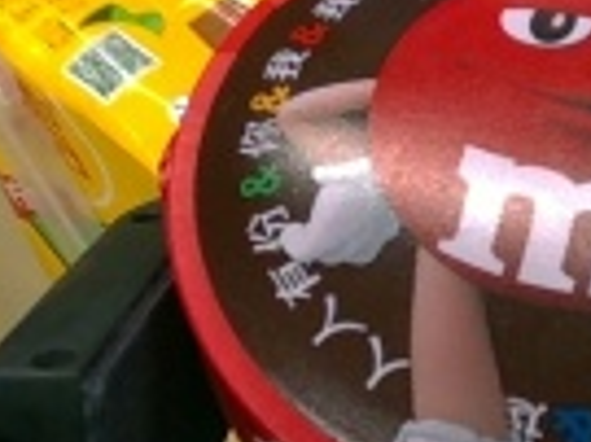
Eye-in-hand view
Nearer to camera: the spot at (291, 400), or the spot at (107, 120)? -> the spot at (291, 400)
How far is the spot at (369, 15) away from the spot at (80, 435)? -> 1.7 inches
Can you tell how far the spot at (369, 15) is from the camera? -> 3.3 inches
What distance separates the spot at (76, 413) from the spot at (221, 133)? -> 1.0 inches
